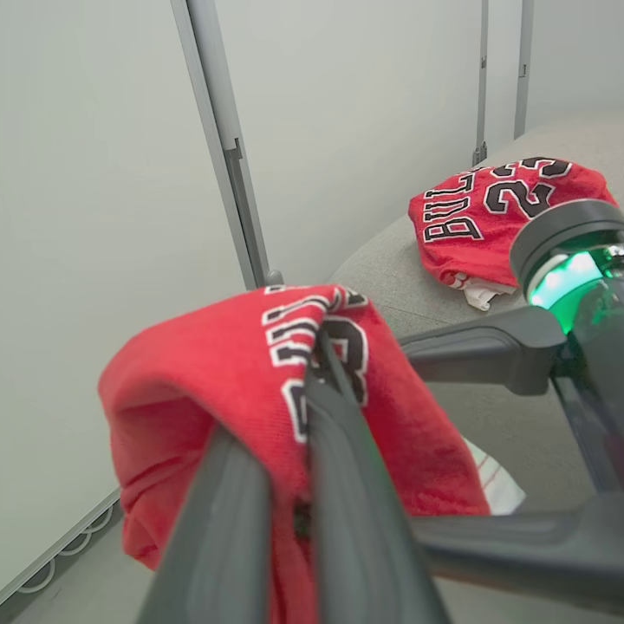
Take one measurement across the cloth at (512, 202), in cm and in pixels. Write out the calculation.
Actual size ≈ 17.7 cm
Opposite edges: (429, 272), (563, 161)
Size in pixels = sqrt((563 - 429)^2 + (272 - 161)^2) = 174 px
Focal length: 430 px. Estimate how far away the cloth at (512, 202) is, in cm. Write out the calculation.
Distance from the camera = focal length * actual size / size in pixels = 430 * 17.7 / 174 = 43.7 cm
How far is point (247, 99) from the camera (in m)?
0.707
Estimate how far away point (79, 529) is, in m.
0.630
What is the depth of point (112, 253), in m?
0.584
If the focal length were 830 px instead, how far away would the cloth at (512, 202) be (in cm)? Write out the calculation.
Distance from the camera = focal length * actual size / size in pixels = 830 * 17.7 / 174 = 84.4 cm
